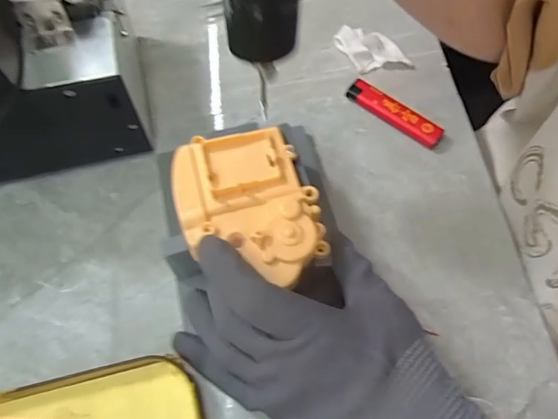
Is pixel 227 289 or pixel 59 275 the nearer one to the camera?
pixel 227 289

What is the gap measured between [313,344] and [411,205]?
5.65 inches

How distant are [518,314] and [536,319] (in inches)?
0.45

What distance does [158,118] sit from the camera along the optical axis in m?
0.330

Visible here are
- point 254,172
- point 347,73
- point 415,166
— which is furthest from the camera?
point 347,73

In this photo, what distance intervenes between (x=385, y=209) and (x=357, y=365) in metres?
0.129

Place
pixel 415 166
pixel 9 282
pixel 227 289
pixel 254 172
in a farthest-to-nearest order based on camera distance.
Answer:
pixel 415 166 > pixel 9 282 > pixel 254 172 > pixel 227 289

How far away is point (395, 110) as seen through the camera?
12.83 inches

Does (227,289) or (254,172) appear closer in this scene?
(227,289)

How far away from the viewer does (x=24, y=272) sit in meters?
0.277

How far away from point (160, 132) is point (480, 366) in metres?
0.266

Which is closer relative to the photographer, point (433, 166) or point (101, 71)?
point (101, 71)

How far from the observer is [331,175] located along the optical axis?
30.8 centimetres

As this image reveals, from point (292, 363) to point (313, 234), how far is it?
0.210ft

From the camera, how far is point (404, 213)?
297 millimetres

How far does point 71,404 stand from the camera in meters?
0.240

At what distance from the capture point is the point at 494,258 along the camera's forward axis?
286 mm

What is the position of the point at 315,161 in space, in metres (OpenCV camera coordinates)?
(0.027, -0.035, 0.313)

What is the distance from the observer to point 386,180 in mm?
310

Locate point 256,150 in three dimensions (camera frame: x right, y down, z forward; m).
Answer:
(-0.013, -0.034, 0.250)

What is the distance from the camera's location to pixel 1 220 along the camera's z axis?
29.3 cm

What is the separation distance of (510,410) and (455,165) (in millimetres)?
162

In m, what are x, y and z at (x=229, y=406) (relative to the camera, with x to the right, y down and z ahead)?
(-0.028, 0.110, 0.242)
